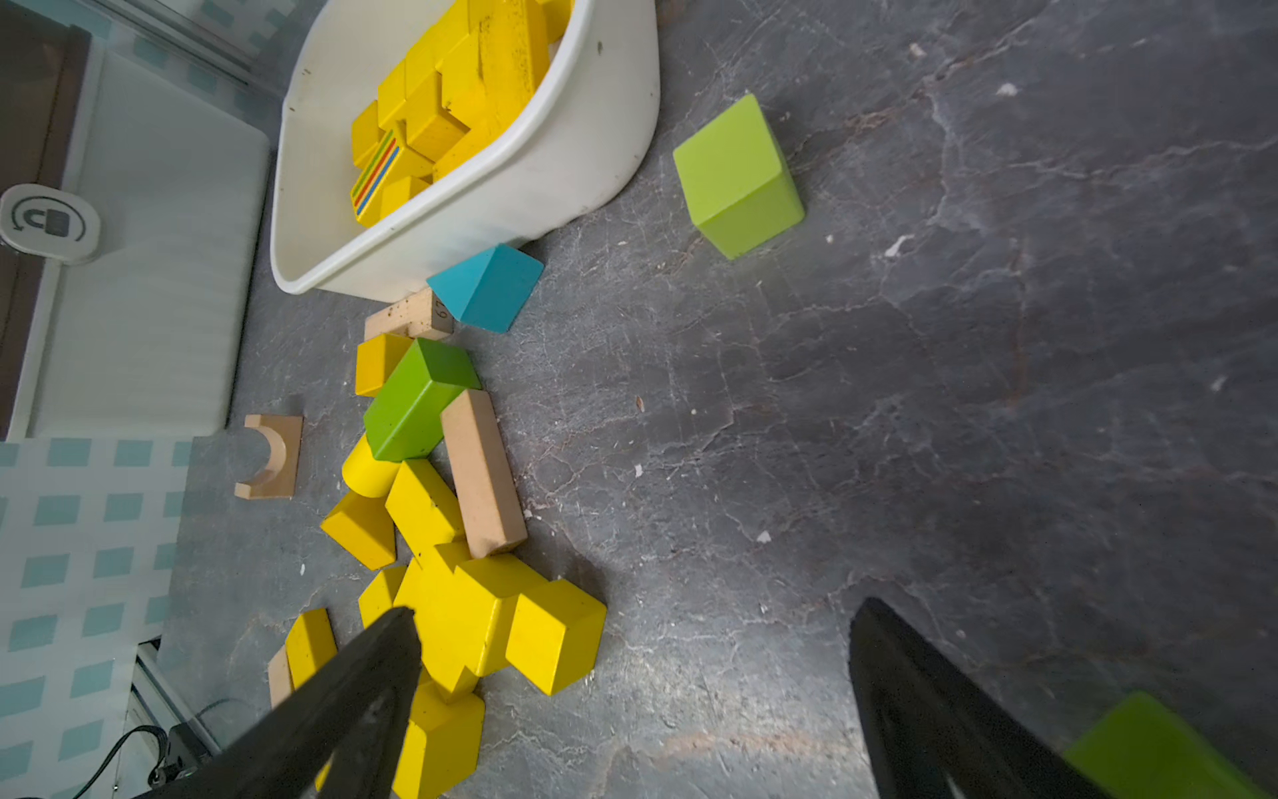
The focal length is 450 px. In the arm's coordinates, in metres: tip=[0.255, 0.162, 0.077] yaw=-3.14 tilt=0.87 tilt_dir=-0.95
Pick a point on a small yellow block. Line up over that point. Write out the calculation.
Small yellow block: at (556, 628)
Where the gripper would land: (746, 586)
Offset right in the image ≈ -0.064 m
Offset up in the image ≈ -0.017 m
Image right, in the arm's axes = (cos(yaw), sin(yaw)) = (cos(-3.14), sin(-3.14)) = (-1.000, -0.002)
Image up, in the arm's axes = (-sin(yaw), cos(yaw)) = (0.002, -1.000)
Move = offset right × image right + offset up × image up = -0.064 × (-1.000, -0.002) + (-0.017) × (0.002, -1.000) = (0.064, 0.017) m
New position = tip + move = (0.255, 0.162) + (0.064, 0.017) = (0.319, 0.179) m
Distance to move = √(0.064² + 0.017²) = 0.066 m
Already lined up (within 0.02 m)? 0.066 ≥ 0.02, so no
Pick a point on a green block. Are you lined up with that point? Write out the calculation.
Green block: at (734, 173)
Where the gripper would land: (746, 586)
Offset right in the image ≈ 0.014 m, after correcting for the viewing angle (in raw pixels, the point is left of the landing spot)
Offset up in the image ≈ 0.119 m
Image right, in the arm's axes = (cos(yaw), sin(yaw)) = (cos(-3.14), sin(-3.14)) = (-1.000, -0.002)
Image up, in the arm's axes = (-sin(yaw), cos(yaw)) = (0.002, -1.000)
Move = offset right × image right + offset up × image up = 0.014 × (-1.000, -0.002) + 0.119 × (0.002, -1.000) = (-0.014, -0.119) m
New position = tip + move = (0.255, 0.162) + (-0.014, -0.119) = (0.241, 0.043) m
Distance to move = √((-0.014)² + (-0.119)²) = 0.120 m
Lined up (within 0.02 m)? 0.120 ≥ 0.02, so no
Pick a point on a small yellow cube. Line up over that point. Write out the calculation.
Small yellow cube: at (393, 578)
Where the gripper would land: (746, 586)
Offset right in the image ≈ -0.196 m
Offset up in the image ≈ -0.017 m
Image right, in the arm's axes = (cos(yaw), sin(yaw)) = (cos(-3.14), sin(-3.14)) = (-1.000, -0.002)
Image up, in the arm's axes = (-sin(yaw), cos(yaw)) = (0.002, -1.000)
Move = offset right × image right + offset up × image up = -0.196 × (-1.000, -0.002) + (-0.017) × (0.002, -1.000) = (0.196, 0.017) m
New position = tip + move = (0.255, 0.162) + (0.196, 0.017) = (0.451, 0.179) m
Distance to move = √(0.196² + 0.017²) = 0.197 m
Already lined up (within 0.02 m)? 0.197 ≥ 0.02, so no
